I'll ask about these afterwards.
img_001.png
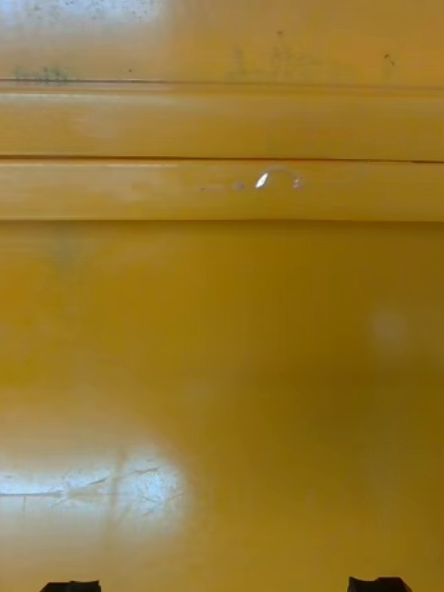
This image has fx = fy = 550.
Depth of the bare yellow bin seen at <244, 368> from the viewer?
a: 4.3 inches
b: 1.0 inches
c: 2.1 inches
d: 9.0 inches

d

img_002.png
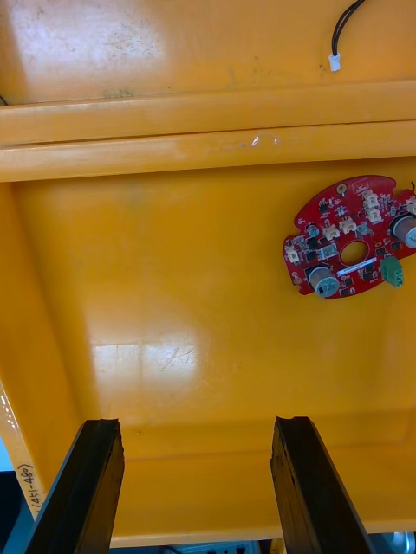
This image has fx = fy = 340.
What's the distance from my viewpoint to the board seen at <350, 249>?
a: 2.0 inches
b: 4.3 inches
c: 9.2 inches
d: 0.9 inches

c

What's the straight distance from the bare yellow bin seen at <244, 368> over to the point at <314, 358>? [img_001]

1.2 inches

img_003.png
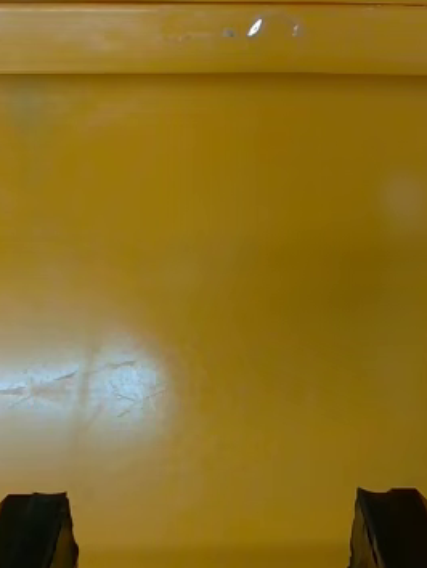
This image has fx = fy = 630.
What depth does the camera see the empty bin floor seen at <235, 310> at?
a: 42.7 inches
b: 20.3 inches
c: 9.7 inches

c

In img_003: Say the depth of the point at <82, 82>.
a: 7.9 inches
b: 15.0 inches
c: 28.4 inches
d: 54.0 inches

a

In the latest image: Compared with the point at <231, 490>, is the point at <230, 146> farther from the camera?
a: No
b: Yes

a

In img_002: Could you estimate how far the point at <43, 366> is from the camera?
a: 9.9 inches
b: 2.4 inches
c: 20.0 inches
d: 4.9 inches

a

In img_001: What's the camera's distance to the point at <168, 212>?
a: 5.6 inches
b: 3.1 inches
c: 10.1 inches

a

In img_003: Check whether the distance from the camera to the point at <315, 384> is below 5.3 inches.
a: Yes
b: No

b

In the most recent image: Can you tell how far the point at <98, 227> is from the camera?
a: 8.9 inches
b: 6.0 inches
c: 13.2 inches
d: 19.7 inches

a

